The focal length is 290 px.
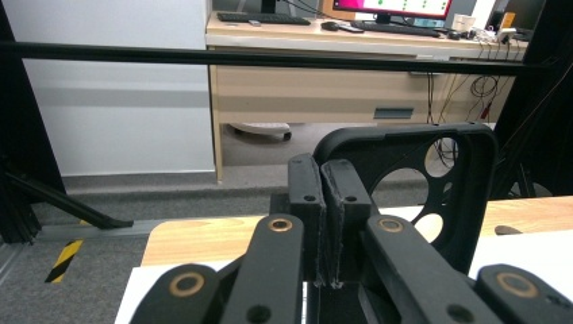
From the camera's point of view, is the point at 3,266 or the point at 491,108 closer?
the point at 3,266

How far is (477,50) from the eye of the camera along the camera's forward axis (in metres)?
1.39

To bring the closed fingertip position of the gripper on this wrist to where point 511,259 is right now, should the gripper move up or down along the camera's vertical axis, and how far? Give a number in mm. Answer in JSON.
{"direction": "down", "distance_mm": 127}

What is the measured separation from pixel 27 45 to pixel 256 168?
1.07 meters

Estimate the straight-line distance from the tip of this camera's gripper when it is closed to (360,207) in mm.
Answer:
38

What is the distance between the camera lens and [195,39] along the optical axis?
1.14 m

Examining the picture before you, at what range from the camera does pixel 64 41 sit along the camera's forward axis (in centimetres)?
106.2

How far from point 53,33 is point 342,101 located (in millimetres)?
1195

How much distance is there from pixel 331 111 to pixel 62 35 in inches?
44.70

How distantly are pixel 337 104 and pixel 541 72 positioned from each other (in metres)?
0.82

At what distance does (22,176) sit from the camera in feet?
3.38

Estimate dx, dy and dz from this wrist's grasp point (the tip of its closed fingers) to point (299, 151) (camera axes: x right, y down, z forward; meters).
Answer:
(0.066, -0.069, 1.738)

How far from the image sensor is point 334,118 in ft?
4.89

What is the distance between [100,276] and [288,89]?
1.05 metres

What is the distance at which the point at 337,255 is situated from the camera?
0.268ft

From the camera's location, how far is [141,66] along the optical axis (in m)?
1.16

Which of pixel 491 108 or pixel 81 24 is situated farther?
pixel 491 108

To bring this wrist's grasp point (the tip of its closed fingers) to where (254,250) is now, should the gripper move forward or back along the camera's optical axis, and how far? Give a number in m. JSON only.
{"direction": "back", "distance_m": 0.052}

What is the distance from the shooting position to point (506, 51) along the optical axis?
1.41m

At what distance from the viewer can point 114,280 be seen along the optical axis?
1020 millimetres

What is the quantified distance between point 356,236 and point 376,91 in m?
1.47

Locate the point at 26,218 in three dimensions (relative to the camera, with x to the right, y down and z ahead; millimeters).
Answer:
(-978, 212, 1090)

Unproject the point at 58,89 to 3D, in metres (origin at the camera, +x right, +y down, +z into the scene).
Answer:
(-0.905, -0.285, 1.150)

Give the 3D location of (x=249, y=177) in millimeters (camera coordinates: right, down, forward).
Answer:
(-204, 86, 1578)

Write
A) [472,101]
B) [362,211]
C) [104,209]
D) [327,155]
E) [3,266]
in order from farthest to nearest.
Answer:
[472,101] → [104,209] → [3,266] → [327,155] → [362,211]

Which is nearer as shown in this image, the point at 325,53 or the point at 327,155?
the point at 327,155

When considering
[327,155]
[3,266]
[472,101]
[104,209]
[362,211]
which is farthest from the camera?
[472,101]
